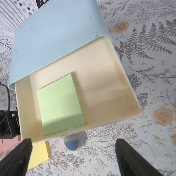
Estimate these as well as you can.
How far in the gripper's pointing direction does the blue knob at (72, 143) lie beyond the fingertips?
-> 1.7 cm
